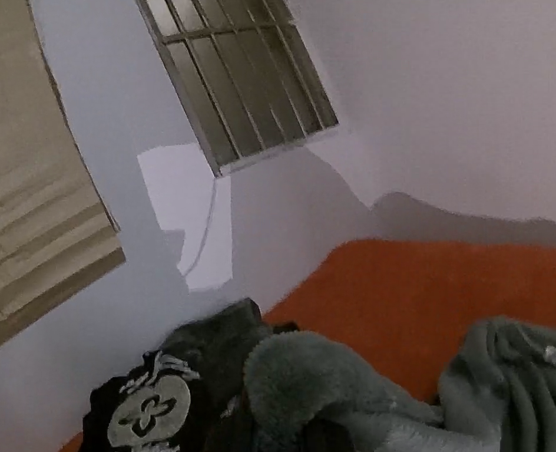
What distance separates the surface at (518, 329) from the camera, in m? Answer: 0.434m.
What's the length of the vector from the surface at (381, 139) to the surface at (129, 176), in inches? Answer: 29.8in.
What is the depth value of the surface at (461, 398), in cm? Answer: 39.2cm.
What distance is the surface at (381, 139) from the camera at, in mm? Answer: 1114mm.
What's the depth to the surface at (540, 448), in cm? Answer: 28.4cm.
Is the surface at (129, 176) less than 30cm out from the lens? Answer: No.
